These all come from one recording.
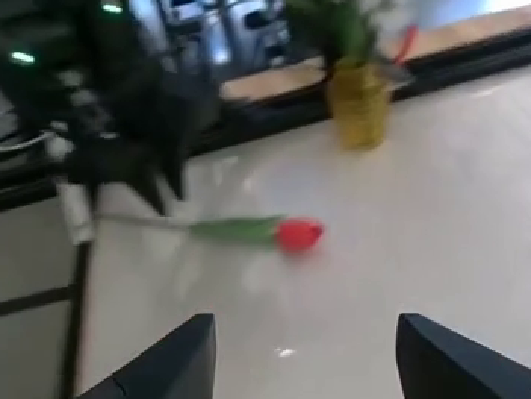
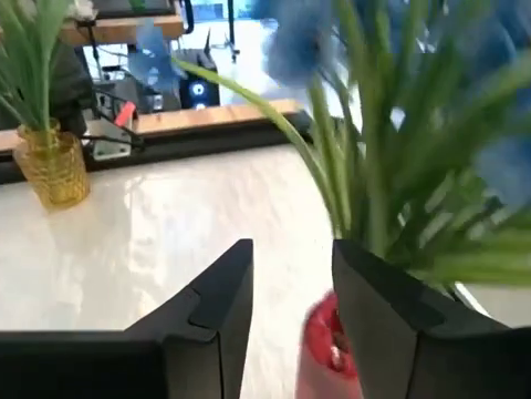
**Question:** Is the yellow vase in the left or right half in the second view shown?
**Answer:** left

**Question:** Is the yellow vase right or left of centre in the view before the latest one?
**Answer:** right

